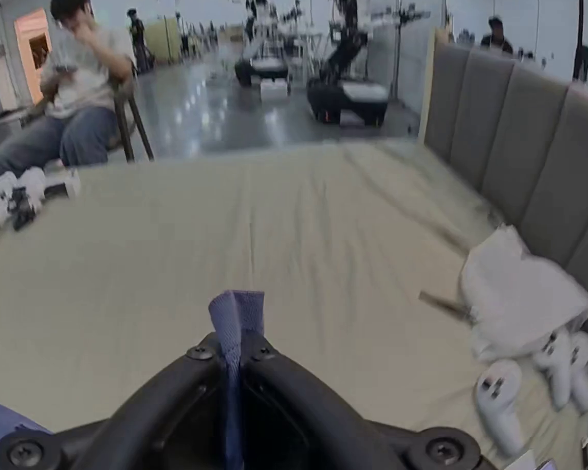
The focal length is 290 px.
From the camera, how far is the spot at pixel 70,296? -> The camera sees the spot at pixel 70,296 at a depth of 41.7cm.
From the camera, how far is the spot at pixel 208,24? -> The camera sees the spot at pixel 208,24 at a depth of 517.1cm.
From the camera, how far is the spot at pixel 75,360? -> The camera sees the spot at pixel 75,360 at a depth of 33.1cm.
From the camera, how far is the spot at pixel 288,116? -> The camera sees the spot at pixel 288,116 at a depth of 260.3cm.
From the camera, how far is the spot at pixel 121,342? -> The camera sees the spot at pixel 121,342 at a depth of 37.2cm.
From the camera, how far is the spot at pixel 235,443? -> The camera sees the spot at pixel 235,443 at a depth of 8.8cm.
